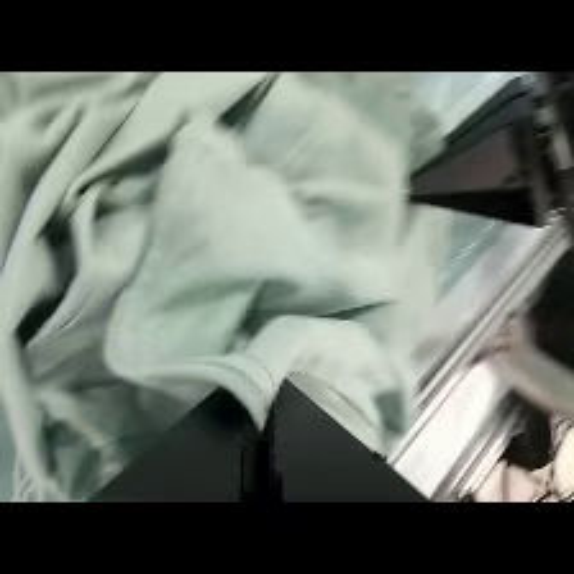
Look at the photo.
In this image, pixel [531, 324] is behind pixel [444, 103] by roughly 14.4 cm.
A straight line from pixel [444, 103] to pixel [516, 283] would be 20.3 cm long.
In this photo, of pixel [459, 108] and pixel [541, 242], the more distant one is pixel [541, 242].
